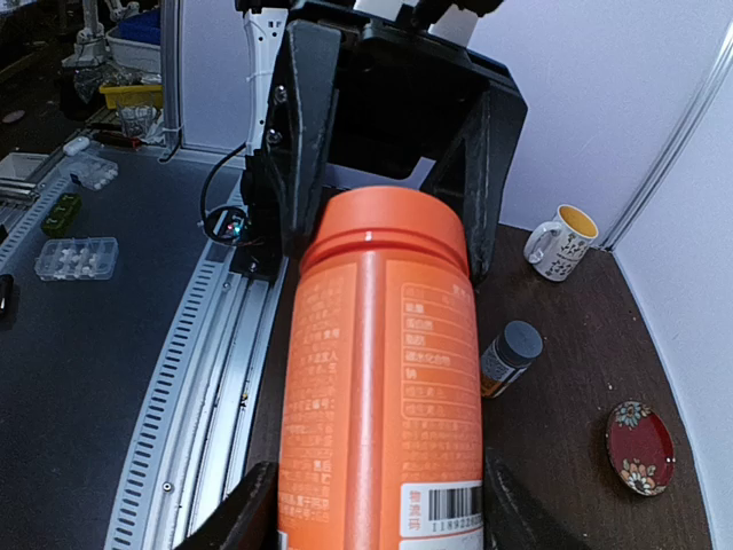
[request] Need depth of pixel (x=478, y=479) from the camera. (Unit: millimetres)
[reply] Roughly 77 millimetres.
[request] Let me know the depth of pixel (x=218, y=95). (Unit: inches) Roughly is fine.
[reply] Roughly 25 inches from the viewpoint.
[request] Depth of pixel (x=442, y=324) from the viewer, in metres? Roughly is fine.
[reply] I'd say 0.09 metres.
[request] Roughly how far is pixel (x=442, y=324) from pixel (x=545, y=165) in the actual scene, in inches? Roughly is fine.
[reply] Looks like 30 inches.
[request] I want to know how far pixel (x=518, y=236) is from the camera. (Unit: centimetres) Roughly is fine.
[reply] Somewhere near 74 centimetres.
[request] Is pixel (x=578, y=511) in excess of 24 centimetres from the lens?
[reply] yes
